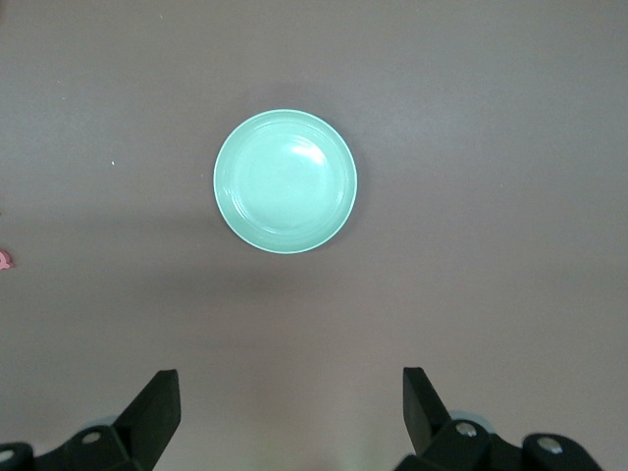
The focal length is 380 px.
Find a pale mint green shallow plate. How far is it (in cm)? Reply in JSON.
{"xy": [285, 172], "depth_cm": 54.2}
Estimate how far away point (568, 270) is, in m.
0.56
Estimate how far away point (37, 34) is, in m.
0.52
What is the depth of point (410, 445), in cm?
62.1
